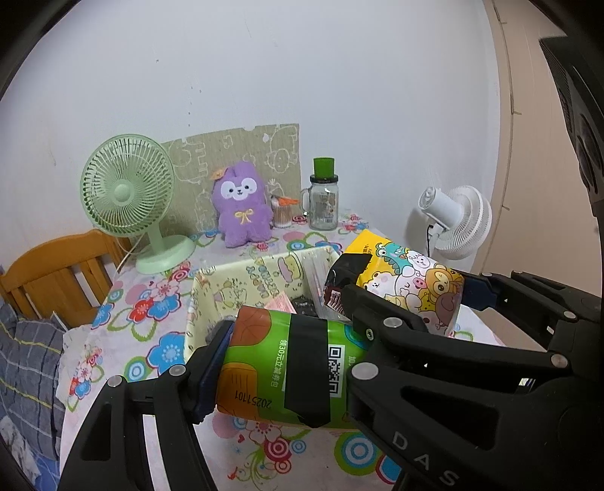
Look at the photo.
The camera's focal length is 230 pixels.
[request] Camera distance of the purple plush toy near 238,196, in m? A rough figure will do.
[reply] 0.53 meters
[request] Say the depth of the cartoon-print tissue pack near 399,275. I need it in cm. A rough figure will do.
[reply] 11 centimeters
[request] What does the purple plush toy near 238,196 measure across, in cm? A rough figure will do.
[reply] 12 centimeters
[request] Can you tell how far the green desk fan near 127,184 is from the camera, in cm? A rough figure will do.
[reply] 32 centimeters
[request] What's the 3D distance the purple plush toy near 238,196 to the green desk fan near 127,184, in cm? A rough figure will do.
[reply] 27 centimeters
